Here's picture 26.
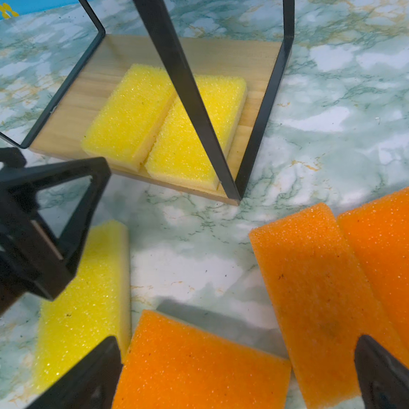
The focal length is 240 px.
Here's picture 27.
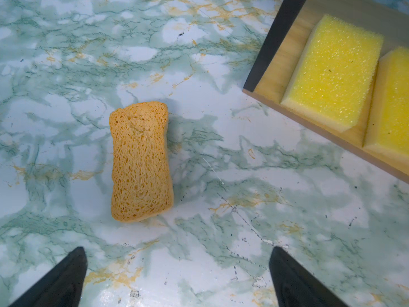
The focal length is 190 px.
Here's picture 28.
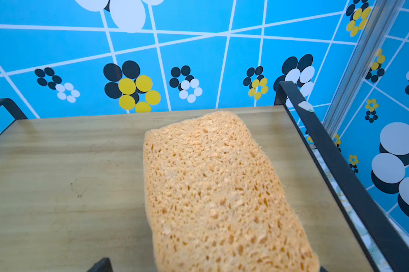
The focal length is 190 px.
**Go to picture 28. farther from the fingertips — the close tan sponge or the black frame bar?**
the black frame bar

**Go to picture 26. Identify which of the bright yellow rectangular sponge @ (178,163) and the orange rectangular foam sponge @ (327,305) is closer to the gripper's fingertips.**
the orange rectangular foam sponge

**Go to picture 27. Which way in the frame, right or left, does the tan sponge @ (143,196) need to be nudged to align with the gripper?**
right

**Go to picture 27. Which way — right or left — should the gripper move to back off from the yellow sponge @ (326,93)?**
left

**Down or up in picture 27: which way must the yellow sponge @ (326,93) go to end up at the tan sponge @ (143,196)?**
down

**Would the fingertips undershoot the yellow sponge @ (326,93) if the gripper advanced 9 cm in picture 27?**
yes

